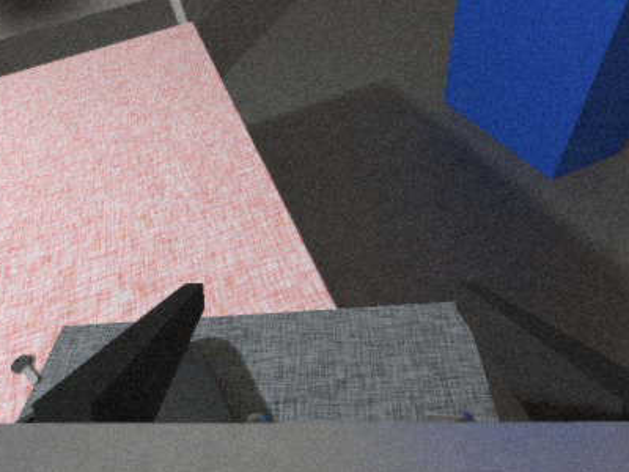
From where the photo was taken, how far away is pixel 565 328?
101.7 cm

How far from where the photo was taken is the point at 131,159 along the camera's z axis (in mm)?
630

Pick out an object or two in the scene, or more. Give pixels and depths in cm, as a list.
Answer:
- key (24,368): 39.1 cm

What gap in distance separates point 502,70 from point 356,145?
601 millimetres

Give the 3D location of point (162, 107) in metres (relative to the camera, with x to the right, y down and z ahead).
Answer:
(-0.300, -0.253, 0.737)

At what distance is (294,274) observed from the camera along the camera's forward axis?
1.411 ft

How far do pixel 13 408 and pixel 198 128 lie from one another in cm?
47.6

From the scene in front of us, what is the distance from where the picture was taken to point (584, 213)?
1253 millimetres

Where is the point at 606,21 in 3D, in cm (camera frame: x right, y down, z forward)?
(75.1, -55.5, 99.4)

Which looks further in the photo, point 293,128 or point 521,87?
point 293,128

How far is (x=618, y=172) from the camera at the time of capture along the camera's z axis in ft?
4.43

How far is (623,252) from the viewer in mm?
1141

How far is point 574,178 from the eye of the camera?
135.7 cm

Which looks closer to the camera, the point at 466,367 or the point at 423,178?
the point at 466,367

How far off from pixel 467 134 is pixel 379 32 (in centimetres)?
119.8

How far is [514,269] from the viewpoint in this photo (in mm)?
1149

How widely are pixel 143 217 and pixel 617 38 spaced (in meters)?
1.24
